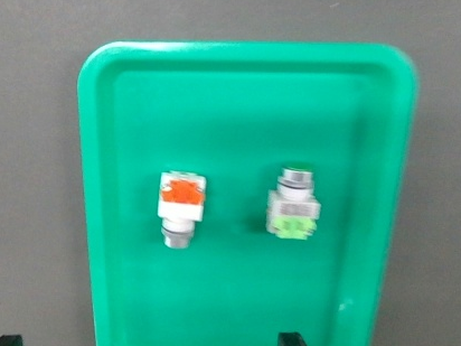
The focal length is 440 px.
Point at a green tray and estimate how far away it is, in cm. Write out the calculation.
Location: (244, 65)
Endpoints: (85, 216), (394, 216)
Span in pixels = 394 - 85 = 309 px
Physical span ≈ 26.5 cm
Depth = focal length · physical span / span in pixels = 440 · 26.5 / 309 = 37.7 cm
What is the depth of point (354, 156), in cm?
38.0
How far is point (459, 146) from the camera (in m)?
0.377
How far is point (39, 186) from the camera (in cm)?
39.9
